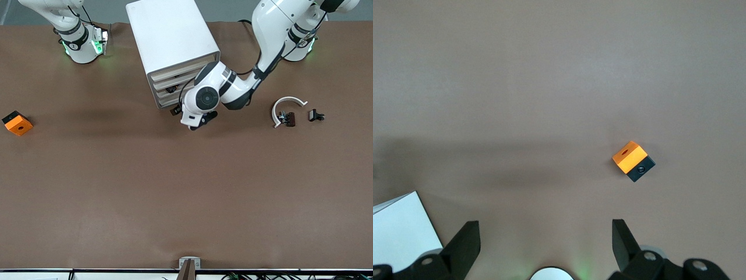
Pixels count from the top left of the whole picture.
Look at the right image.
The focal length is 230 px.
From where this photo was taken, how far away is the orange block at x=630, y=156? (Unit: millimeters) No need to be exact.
556mm

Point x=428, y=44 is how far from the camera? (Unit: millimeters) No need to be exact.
597mm

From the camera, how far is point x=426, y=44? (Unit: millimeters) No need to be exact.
596mm

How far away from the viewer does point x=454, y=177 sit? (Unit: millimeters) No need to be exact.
660mm

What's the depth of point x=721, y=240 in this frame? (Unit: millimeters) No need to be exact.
664mm

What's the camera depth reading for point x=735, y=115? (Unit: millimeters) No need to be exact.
598mm

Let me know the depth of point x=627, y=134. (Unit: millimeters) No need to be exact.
619mm

